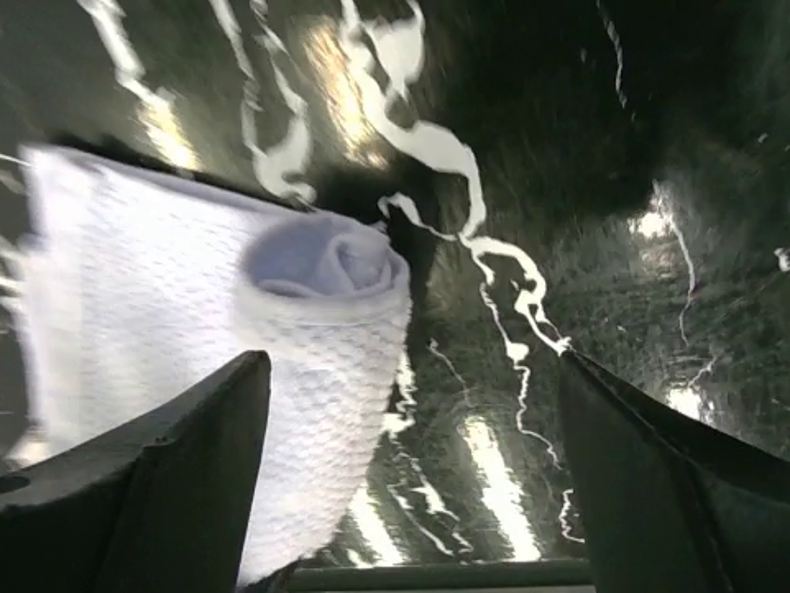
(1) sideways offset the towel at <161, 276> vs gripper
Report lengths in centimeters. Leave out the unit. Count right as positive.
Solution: -8.4
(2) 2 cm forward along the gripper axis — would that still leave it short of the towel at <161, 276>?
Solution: Yep
